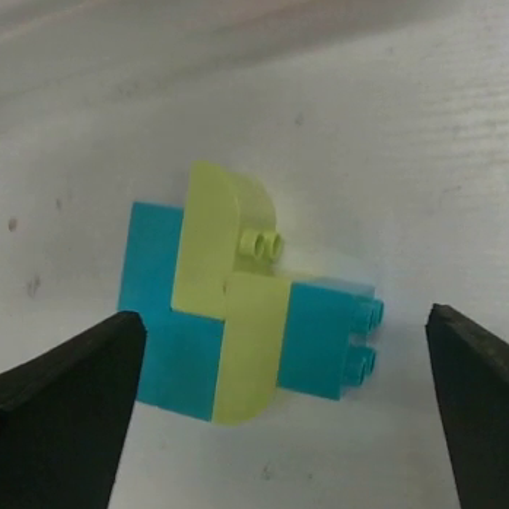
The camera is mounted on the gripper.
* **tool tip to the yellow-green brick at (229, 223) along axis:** 0.036 meters
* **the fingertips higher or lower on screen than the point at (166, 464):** Higher
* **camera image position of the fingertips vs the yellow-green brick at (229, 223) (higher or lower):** Lower
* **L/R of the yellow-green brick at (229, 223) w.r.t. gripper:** Left
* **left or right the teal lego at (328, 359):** Right
